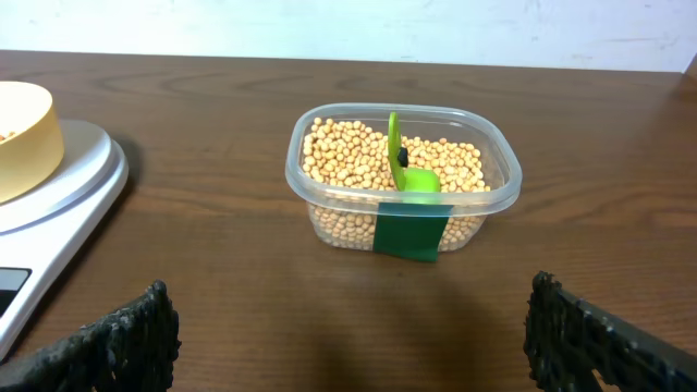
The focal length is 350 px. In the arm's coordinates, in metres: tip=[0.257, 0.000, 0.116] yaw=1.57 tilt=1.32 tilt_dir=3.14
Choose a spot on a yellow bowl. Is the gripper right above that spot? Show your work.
Yellow bowl: pixel (29, 148)
Spot straight below the gripper: below the picture
Error right in the picture ≈ -0.212 m
Error up in the picture ≈ 0.149 m
Picture right, in the arm's axes = (cos(yaw), sin(yaw)) = (cos(1.57), sin(1.57)) = (0.001, 1.000)
Picture up, in the arm's axes = (-sin(yaw), cos(yaw)) = (-1.000, 0.001)
Move = error right · picture right + error up · picture up = -0.212 · (0.001, 1.000) + 0.149 · (-1.000, 0.001) = (-0.149, -0.212) m
New position = tip + move = (0.257, 0.000) + (-0.149, -0.212) = (0.108, -0.212) m
Distance to move = √((-0.149)² + (-0.212)²) = 0.259 m
Lined up (within 0.02 m)? 0.259 ≥ 0.02, so no
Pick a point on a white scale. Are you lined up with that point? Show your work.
White scale: pixel (49, 218)
Spot straight below the gripper: below the picture
Error right in the picture ≈ -0.214 m
Error up in the picture ≈ 0.134 m
Picture right, in the arm's axes = (cos(yaw), sin(yaw)) = (cos(1.57), sin(1.57)) = (0.001, 1.000)
Picture up, in the arm's axes = (-sin(yaw), cos(yaw)) = (-1.000, 0.001)
Move = error right · picture right + error up · picture up = -0.214 · (0.001, 1.000) + 0.134 · (-1.000, 0.001) = (-0.134, -0.214) m
New position = tip + move = (0.257, 0.000) + (-0.134, -0.214) = (0.123, -0.214) m
Distance to move = √((-0.134)² + (-0.214)²) = 0.252 m
Lined up (within 0.02 m)? 0.252 ≥ 0.02, so no
